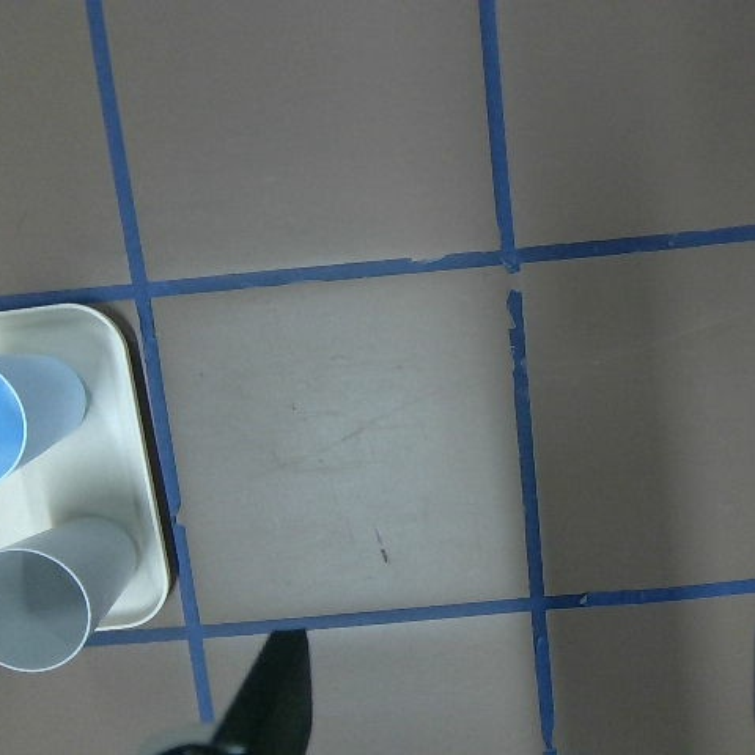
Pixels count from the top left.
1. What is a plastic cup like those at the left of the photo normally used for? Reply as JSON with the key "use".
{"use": "holding drinks"}
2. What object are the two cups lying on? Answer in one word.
Tray
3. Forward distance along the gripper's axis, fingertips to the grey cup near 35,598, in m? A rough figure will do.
0.29
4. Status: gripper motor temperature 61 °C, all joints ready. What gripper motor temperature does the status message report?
61 °C
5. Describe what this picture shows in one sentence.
A grey surface is marked into a grid with blue tape, with two cups lying on a white tray at the left and a dark gripper part at the bottom edge.
